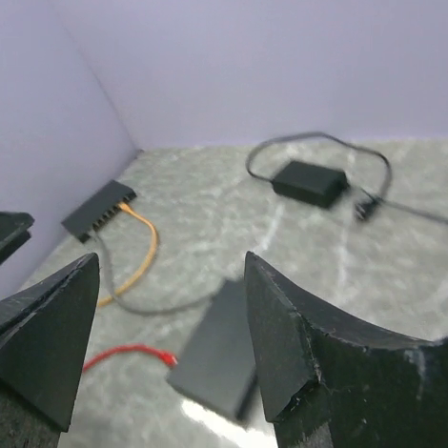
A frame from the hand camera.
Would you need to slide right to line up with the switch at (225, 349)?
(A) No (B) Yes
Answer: B
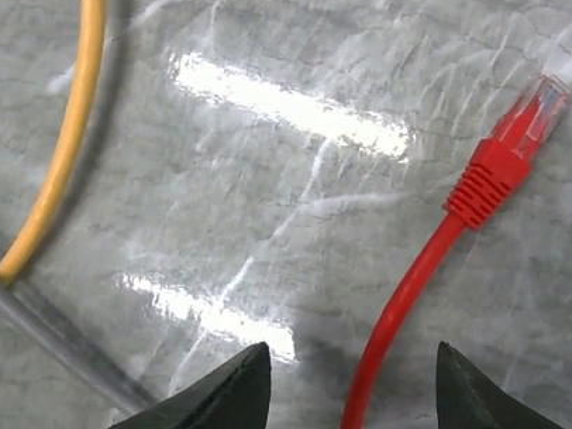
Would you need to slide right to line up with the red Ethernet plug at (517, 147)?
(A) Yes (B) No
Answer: A
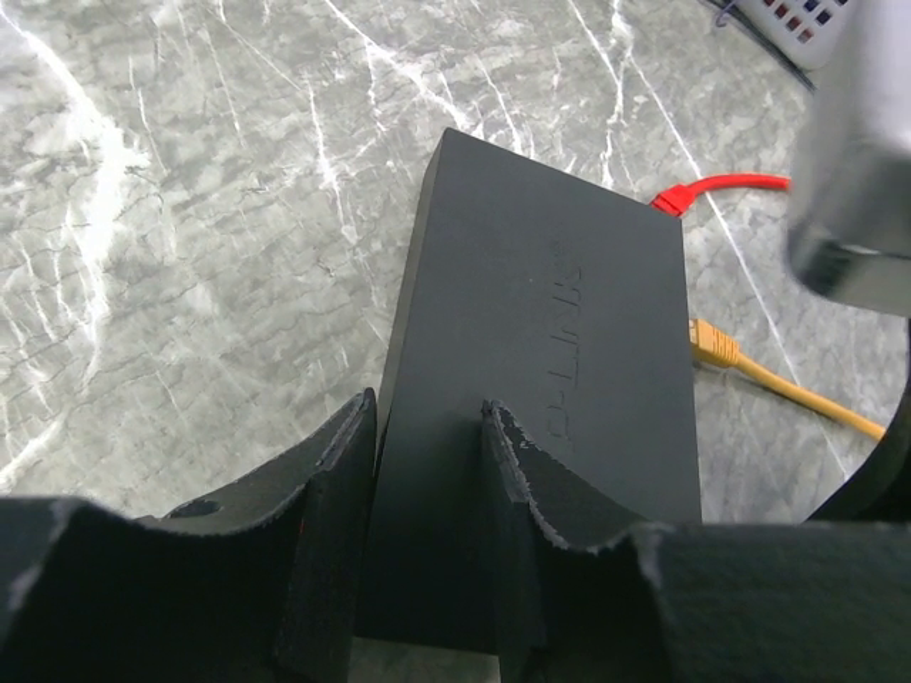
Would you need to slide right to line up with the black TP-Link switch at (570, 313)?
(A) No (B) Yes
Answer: B
